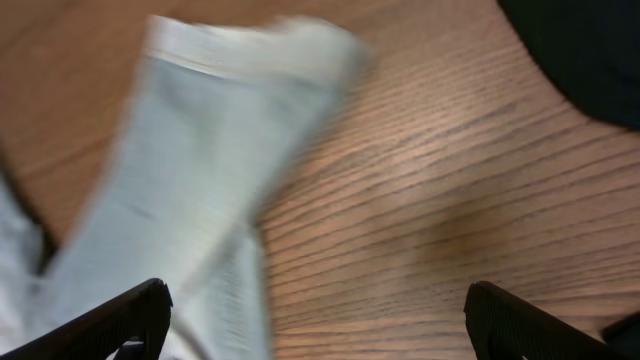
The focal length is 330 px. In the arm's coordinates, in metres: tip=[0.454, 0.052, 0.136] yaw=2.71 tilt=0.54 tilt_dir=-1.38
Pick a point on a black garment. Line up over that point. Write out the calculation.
Black garment: at (578, 33)
Spot straight below the gripper: (384, 228)
Offset right in the image ≈ 0.111 m
Offset up in the image ≈ 0.119 m
Image right, in the arm's axes = (cos(yaw), sin(yaw)) = (cos(2.71), sin(2.71)) = (-0.908, 0.418)
Image up, in the arm's axes = (-sin(yaw), cos(yaw)) = (-0.418, -0.908)
Move = offset right · image right + offset up · image up = 0.111 · (-0.908, 0.418) + 0.119 · (-0.418, -0.908) = (-0.151, -0.062) m
New position = tip + move = (0.454, 0.052) + (-0.151, -0.062) = (0.303, -0.010) m
Length of the move = √((-0.151)² + (-0.062)²) = 0.163 m
Lined up before moving (within 0.02 m)? 0.163 ≥ 0.02, so no
